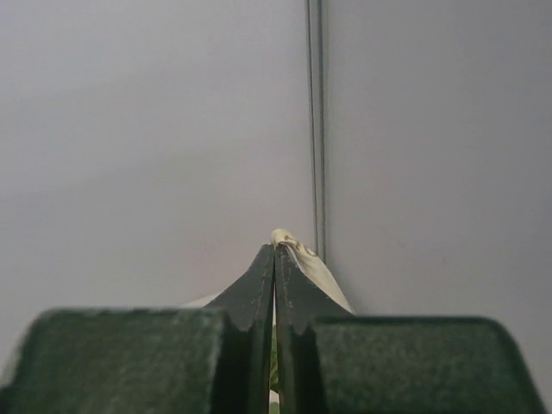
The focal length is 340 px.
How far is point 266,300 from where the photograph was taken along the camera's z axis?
0.086 m

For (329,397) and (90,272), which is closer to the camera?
(329,397)

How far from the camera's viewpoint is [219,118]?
2.098 feet

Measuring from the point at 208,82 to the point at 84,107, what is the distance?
209mm

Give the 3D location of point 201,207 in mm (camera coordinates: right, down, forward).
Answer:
(-163, -4, 731)

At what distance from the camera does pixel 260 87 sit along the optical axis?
637 millimetres

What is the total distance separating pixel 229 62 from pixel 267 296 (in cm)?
58.3

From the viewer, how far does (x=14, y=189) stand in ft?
1.892

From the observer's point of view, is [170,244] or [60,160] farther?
[170,244]

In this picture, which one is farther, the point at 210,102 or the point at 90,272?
the point at 90,272

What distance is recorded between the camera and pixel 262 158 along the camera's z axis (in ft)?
2.353

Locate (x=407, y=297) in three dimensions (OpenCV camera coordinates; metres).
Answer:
(0.241, 0.164, 0.618)

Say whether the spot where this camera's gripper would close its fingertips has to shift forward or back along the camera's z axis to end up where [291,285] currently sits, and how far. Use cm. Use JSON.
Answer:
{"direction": "back", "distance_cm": 5.3}

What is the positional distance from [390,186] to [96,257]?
60.7 cm

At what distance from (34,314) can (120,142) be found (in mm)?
457

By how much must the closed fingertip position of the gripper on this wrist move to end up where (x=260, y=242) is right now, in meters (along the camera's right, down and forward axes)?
(-0.041, 0.067, 0.705)

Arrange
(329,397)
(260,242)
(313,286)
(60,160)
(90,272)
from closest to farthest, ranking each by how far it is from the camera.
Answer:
(329,397) < (313,286) < (60,160) < (90,272) < (260,242)

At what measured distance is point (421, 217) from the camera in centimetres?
51.9

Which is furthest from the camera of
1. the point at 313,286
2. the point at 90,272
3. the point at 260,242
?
the point at 260,242

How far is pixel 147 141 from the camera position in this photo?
0.613m

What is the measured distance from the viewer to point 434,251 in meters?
0.513

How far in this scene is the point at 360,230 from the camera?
0.719m

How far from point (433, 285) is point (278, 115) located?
0.422m

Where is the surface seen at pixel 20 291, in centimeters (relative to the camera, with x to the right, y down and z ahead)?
(-53.3, 17.1, 69.0)

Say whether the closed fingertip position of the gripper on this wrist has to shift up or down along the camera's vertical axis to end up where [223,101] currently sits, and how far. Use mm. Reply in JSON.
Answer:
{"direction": "up", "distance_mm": 217}

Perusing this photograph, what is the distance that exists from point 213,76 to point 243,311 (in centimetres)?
58.9

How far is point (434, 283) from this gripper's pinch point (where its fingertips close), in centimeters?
47.0
